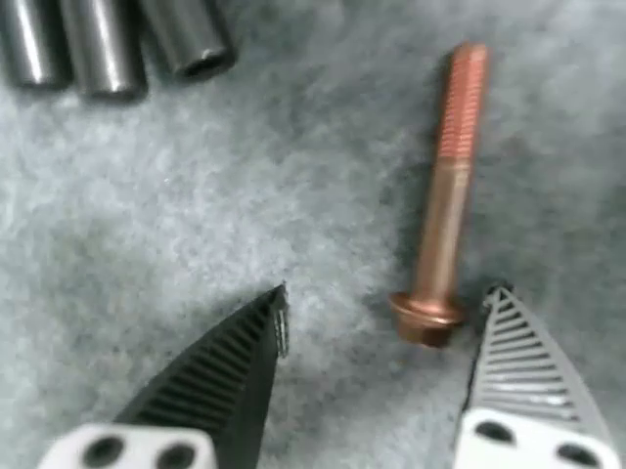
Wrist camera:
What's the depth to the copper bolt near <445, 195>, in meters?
0.113 meters from the camera.

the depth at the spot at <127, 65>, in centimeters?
Roughly 12.2 centimeters from the viewpoint.

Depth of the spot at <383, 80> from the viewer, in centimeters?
It's 12.0 centimeters away.

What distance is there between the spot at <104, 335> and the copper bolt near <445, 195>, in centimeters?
It comes to 12.3 centimeters.

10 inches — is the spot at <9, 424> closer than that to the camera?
Yep.

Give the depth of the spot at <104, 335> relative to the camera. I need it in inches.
Close to 6.1 inches.

